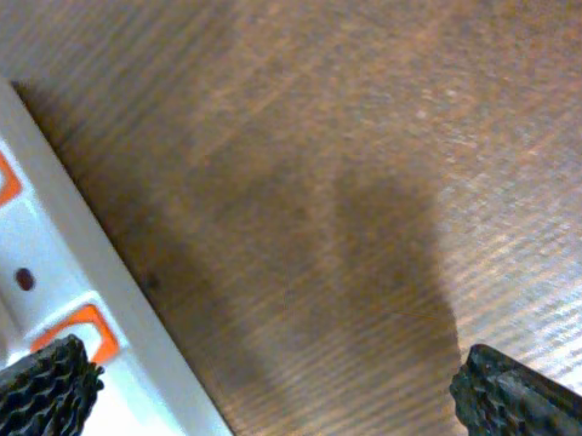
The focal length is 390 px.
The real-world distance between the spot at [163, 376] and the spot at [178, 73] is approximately 9.1cm.
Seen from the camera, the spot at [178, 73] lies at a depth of 12.1cm.
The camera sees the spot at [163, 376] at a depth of 11.0cm.
